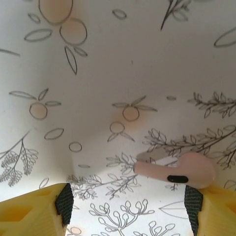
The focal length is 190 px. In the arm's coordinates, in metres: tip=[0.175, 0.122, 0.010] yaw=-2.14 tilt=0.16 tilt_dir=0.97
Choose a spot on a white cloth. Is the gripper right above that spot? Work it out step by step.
White cloth: pixel (116, 59)
Spot straight below the gripper: (130, 187)
Gap right in the image ≈ -0.004 m
Gap up in the image ≈ 0.062 m
Image right, in the arm's axes = (cos(yaw), sin(yaw)) = (cos(-2.14), sin(-2.14)) = (-0.539, -0.842)
Image up, in the arm's axes = (-sin(yaw), cos(yaw)) = (0.842, -0.539)
Move = gap right × image right + gap up × image up = -0.004 × (-0.539, -0.842) + 0.062 × (0.842, -0.539) = (0.054, -0.030) m
New position = tip + move = (0.175, 0.122) + (0.054, -0.030) = (0.229, 0.092) m
Length of the move = √(0.054² + (-0.030)²) = 0.062 m
Lined up (within 0.02 m)? 0.062 ≥ 0.02, so no
